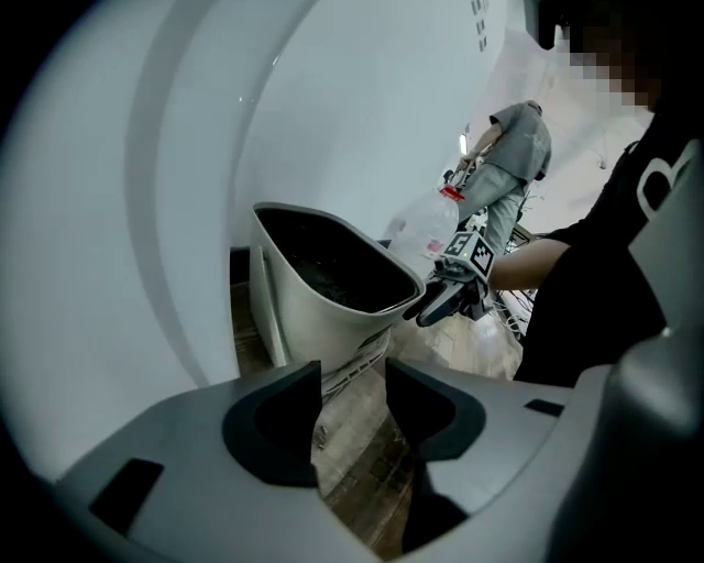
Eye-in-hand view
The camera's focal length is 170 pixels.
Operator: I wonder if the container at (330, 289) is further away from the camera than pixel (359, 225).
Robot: No.
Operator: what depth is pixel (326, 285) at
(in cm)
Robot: 27.8 centimeters.
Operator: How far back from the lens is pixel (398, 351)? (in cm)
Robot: 42.2 centimeters.
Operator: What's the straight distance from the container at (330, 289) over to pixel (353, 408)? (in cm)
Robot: 22.0 centimeters.
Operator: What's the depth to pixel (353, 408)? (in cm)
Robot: 25.6 centimeters.
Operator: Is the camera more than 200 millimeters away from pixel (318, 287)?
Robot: Yes.
